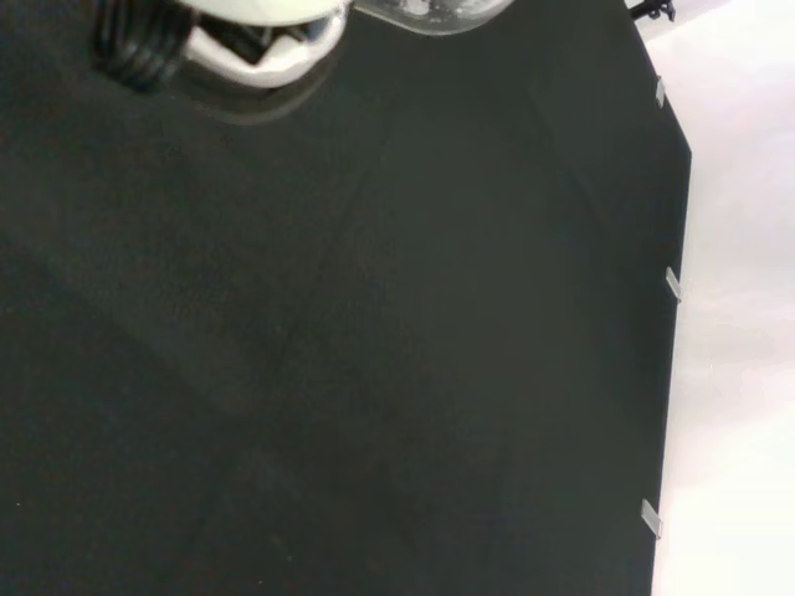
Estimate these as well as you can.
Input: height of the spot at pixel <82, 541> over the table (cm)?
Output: Its height is 0 cm.
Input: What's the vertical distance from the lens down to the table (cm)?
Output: It's 29 cm up.
